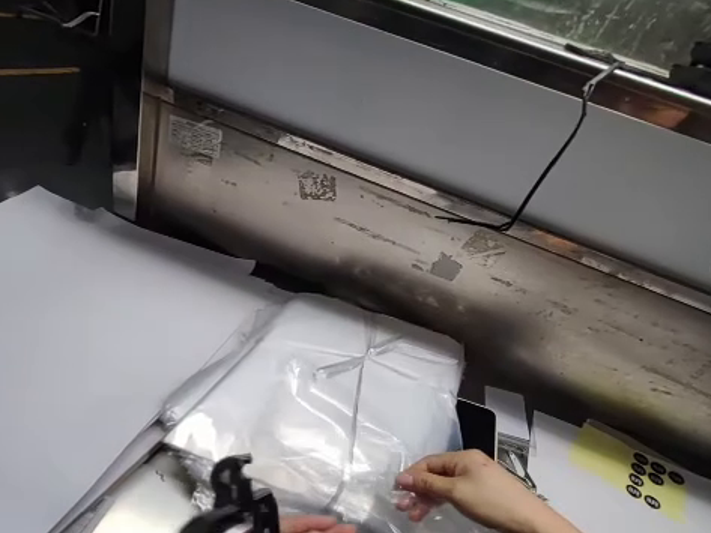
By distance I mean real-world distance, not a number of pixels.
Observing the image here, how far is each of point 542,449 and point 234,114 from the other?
23.75 inches

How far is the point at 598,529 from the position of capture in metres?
0.446

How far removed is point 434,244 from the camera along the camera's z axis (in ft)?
1.782

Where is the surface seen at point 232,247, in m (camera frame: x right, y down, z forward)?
(-0.170, -0.033, 0.658)

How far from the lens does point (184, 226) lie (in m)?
0.672

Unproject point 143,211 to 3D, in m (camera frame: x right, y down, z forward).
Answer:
(-0.300, -0.102, 0.676)

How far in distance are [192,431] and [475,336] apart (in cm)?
37.7

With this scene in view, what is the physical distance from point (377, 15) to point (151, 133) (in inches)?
15.53

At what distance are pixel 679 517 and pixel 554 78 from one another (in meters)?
0.596

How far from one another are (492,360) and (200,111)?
525mm

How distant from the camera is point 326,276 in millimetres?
627

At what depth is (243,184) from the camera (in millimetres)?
588

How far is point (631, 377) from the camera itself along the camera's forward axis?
0.552 m

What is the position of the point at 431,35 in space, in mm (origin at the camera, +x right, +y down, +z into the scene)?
(41, -166, 294)

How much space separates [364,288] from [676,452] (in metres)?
0.474

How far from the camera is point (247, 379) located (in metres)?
0.408

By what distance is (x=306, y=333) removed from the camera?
1.587 feet

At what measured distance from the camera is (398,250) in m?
0.565
